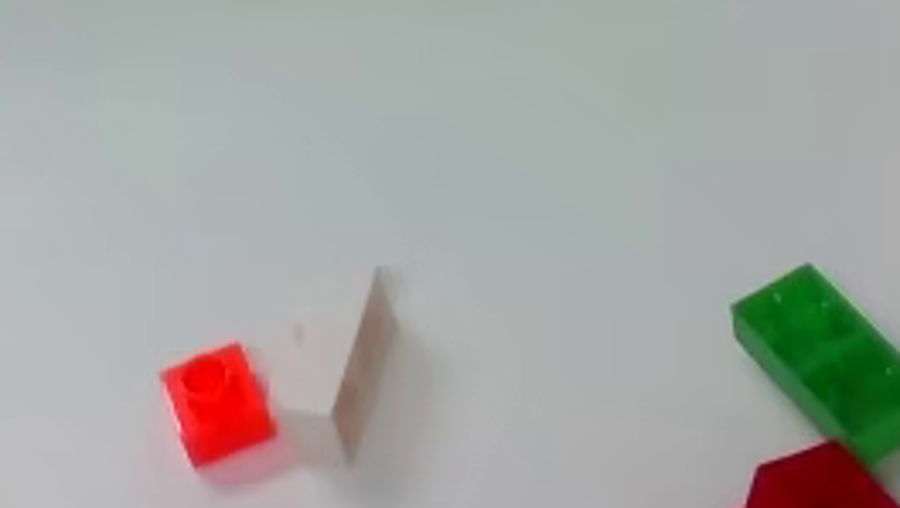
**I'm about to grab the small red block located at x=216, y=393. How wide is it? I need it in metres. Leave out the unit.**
0.015

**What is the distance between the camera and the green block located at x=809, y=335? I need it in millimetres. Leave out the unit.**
330

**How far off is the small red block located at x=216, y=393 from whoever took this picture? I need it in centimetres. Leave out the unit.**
34.8

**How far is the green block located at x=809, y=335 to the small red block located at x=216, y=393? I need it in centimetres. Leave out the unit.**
9.7

